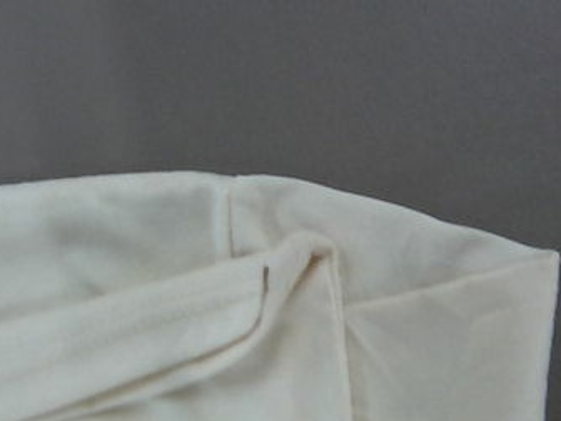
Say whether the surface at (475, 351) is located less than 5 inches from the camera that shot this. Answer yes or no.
no
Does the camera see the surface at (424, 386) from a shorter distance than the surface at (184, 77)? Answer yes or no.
yes
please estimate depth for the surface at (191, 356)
roughly 9.4 inches
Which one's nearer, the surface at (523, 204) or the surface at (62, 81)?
the surface at (523, 204)
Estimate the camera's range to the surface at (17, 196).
roughly 10.4 inches
